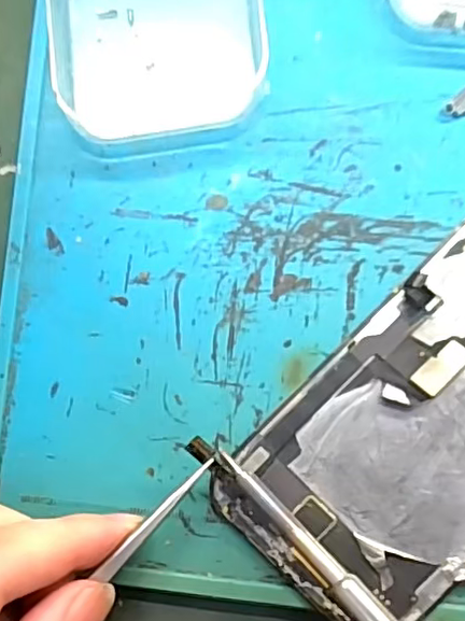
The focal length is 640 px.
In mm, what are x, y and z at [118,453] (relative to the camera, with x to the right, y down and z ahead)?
(-33, 42, 182)

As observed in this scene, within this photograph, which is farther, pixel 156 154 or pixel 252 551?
pixel 156 154

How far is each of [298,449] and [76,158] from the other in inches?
4.41

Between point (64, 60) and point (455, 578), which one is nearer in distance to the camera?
point (455, 578)

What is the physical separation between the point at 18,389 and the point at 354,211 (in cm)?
11.2

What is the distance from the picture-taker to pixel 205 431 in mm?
183

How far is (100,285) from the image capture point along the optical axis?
0.639 feet

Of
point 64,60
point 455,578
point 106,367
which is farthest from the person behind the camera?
point 64,60

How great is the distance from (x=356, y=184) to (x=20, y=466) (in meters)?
0.129

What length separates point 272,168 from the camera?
0.202 meters

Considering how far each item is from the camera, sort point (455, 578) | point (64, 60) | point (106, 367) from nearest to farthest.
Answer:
point (455, 578), point (106, 367), point (64, 60)

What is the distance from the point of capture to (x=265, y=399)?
18.5 cm

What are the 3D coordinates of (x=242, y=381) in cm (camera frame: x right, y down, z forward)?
(0.3, 2.1, 18.6)

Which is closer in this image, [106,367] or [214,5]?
[106,367]

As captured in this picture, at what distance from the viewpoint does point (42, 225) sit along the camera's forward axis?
20.0 centimetres

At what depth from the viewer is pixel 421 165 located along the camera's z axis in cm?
20.0

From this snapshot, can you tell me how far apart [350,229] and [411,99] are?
42 mm

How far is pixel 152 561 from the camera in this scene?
0.172 metres

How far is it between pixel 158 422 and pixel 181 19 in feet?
0.409

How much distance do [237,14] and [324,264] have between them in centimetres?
8.2

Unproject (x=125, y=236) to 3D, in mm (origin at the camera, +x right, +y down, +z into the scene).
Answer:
(-33, -22, 199)

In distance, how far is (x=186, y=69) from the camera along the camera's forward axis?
0.211 meters

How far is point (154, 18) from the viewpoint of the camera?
0.215m
